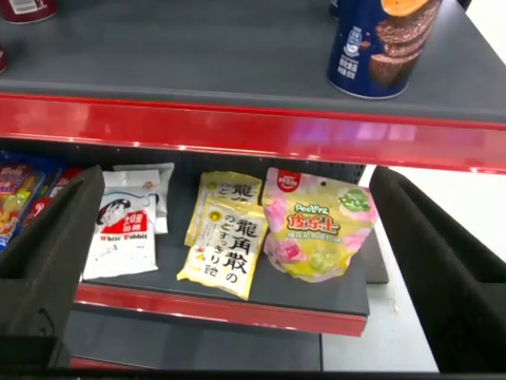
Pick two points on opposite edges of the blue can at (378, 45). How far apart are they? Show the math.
Real size ≈ 6.1 cm
Endpoints: (335, 39), (420, 51)
Apparent size = √((420 - 335)² + (51 - 39)²) = 86 px
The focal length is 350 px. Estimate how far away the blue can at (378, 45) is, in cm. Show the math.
Depth = focal length × real size / apparent size = 350 × 6.1 / 86 = 24.8 cm
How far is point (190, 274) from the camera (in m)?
0.623
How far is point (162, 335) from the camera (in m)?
0.974
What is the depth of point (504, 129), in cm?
26.1
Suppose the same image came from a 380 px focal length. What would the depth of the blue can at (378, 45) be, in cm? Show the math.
Depth = focal length × real size / apparent size = 380 × 6.1 / 86 = 27.0 cm
